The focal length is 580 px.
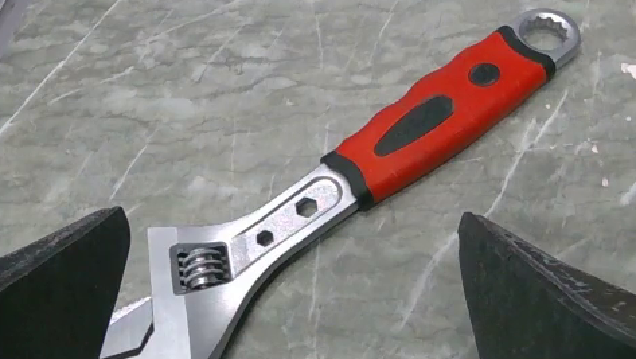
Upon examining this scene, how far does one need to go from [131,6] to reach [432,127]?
0.605 feet

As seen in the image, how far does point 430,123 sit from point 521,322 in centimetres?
14.6

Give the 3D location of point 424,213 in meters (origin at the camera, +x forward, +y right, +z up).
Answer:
(0.240, 0.044, -0.014)

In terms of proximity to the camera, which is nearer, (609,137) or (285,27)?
(609,137)

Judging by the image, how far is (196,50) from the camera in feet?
0.969

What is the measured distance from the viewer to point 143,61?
296 mm

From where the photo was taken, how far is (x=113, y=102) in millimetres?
285

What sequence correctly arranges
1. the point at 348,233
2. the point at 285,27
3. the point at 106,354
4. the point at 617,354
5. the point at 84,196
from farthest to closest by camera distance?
the point at 285,27 → the point at 84,196 → the point at 348,233 → the point at 106,354 → the point at 617,354

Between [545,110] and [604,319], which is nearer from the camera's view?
[604,319]

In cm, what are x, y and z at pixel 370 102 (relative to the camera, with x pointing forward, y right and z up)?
(26.9, 2.4, 3.6)

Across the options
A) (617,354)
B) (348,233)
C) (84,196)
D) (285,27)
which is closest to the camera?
(617,354)

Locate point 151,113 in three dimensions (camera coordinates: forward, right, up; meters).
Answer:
(0.279, -0.081, 0.032)

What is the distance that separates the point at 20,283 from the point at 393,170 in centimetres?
16.1

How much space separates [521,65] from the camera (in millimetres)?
251

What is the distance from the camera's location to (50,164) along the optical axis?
0.272 m

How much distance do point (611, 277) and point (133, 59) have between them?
0.241 metres

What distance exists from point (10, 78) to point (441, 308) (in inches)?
9.70

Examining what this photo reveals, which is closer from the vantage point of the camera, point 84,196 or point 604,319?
point 604,319

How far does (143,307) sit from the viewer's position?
0.719 feet

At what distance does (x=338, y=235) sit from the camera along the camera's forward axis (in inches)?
9.41

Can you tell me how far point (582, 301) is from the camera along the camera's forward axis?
0.294 ft

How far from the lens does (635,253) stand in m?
0.222

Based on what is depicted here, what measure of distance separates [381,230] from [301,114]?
68mm
